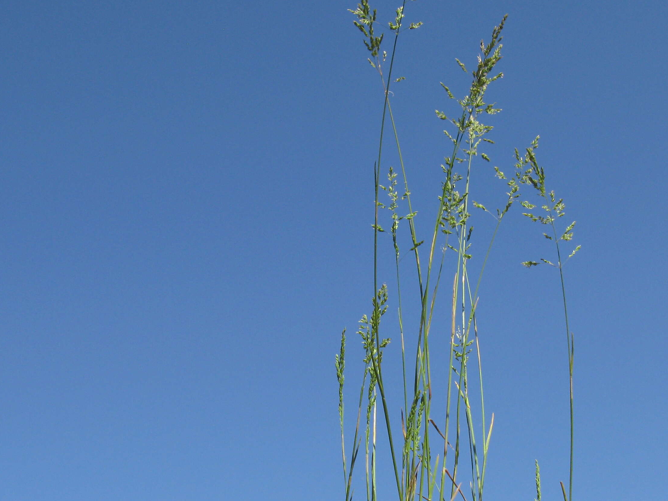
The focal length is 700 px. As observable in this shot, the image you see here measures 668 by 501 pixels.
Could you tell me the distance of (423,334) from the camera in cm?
145

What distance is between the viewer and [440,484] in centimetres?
135

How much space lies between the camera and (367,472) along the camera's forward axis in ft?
4.75

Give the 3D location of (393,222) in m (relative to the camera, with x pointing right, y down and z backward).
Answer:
(0.13, -0.06, -1.50)

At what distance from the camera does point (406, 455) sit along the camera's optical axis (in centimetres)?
137

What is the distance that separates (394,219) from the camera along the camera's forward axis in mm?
1501

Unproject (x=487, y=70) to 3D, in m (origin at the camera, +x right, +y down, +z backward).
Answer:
(0.31, -0.36, -1.41)

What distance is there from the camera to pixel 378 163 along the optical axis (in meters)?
1.52

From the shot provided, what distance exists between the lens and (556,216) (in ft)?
4.74

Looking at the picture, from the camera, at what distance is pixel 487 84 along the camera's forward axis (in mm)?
1417

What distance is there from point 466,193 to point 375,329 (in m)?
0.35

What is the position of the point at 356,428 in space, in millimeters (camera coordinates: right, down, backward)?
(52, 386, -1502)

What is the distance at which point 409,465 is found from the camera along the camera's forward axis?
4.48 ft
